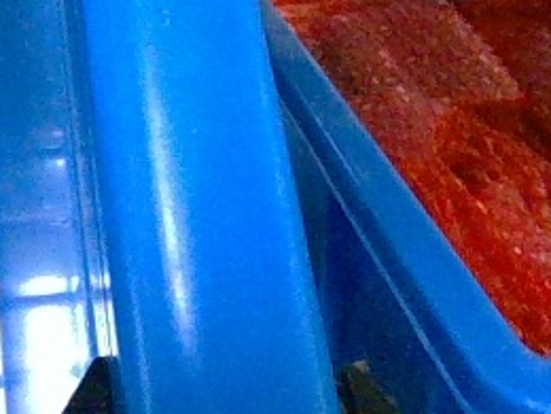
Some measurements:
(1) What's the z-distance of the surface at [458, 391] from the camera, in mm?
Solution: 235 millimeters or so.
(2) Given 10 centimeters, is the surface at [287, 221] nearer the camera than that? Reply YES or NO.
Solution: YES
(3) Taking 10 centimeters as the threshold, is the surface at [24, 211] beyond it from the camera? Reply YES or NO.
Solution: YES
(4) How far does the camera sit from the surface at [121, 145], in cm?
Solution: Roughly 7.5 centimeters from the viewpoint.
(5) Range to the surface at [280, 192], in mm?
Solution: Approximately 77 millimeters.
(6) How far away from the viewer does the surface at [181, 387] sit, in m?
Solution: That's 0.071 meters.
